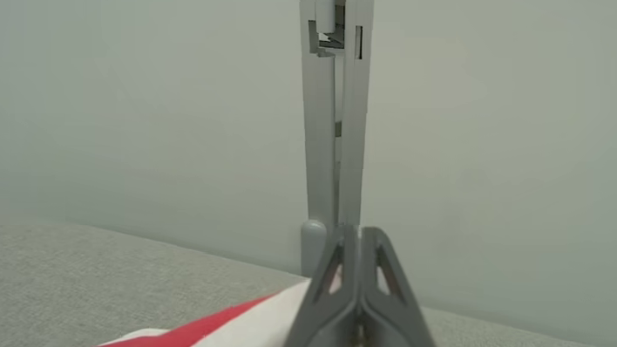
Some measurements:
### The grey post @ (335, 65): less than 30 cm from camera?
nope

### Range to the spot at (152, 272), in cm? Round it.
roughly 32 cm

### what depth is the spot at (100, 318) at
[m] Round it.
roughly 0.27 m

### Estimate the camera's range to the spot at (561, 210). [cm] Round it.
roughly 47 cm

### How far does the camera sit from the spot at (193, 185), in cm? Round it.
roughly 66 cm

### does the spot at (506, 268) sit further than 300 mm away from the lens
yep

